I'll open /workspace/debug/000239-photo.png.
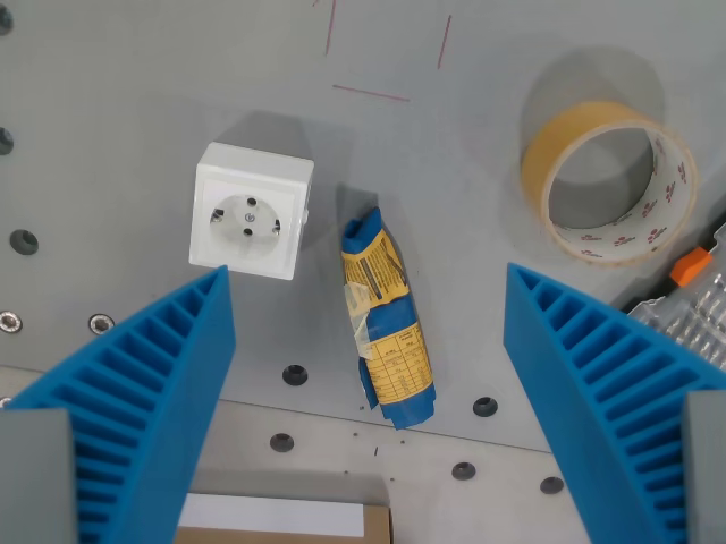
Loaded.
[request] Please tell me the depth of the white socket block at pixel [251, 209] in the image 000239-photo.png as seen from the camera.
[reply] 39.8 cm
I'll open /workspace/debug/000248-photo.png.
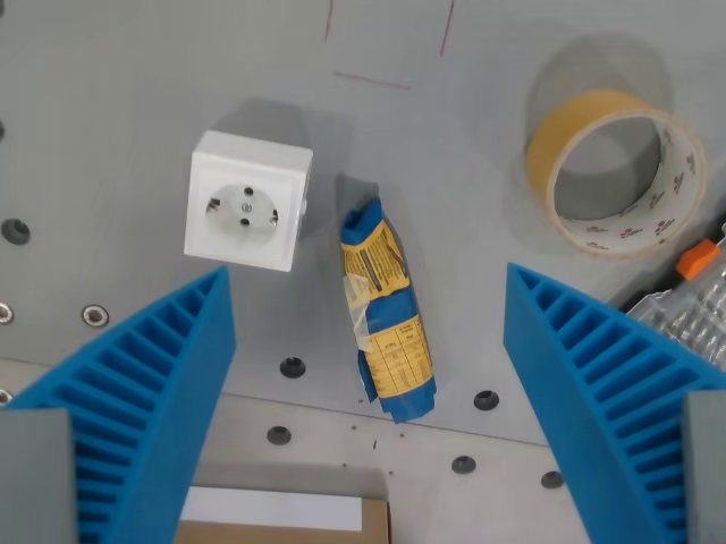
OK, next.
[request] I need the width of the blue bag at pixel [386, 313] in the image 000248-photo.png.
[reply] 4.2 cm
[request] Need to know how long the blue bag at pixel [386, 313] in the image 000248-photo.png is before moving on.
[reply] 14.9 cm
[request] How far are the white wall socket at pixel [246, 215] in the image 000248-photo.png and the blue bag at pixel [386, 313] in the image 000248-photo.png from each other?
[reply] 10.6 cm
